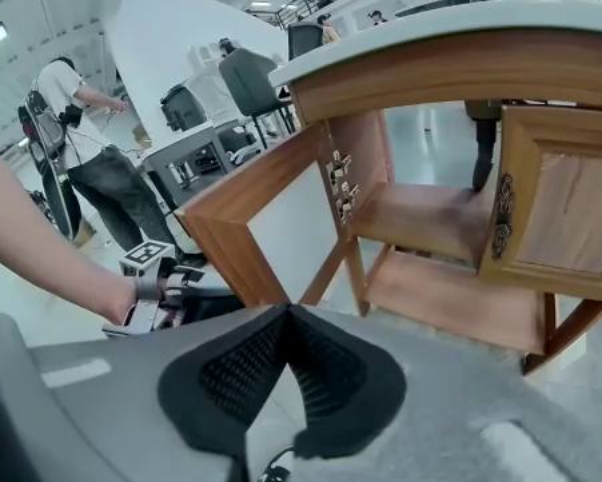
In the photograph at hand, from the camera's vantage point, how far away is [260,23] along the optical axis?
276.7cm

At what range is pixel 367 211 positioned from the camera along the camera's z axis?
46.9 centimetres

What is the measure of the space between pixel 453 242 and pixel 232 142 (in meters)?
1.940

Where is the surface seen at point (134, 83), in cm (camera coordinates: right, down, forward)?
(-195.5, -176.0, 145.8)

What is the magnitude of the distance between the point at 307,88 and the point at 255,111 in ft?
3.831

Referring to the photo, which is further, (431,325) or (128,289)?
(431,325)

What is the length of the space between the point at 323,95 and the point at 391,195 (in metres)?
0.324

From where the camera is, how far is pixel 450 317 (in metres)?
0.499

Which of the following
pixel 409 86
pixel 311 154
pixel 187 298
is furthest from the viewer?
pixel 311 154

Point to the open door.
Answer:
[240, 211]

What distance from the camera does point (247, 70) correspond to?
0.892 meters

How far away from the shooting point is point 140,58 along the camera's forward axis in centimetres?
148.6

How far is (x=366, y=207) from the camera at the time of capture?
18.94 inches

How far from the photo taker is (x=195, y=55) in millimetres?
2102

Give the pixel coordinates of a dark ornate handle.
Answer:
(503, 218)

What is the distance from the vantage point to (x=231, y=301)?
25.1cm

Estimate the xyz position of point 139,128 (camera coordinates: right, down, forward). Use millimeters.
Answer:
(-2315, -1523, 2088)

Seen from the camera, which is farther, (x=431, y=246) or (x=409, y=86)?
(x=431, y=246)

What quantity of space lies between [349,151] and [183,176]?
1172 mm
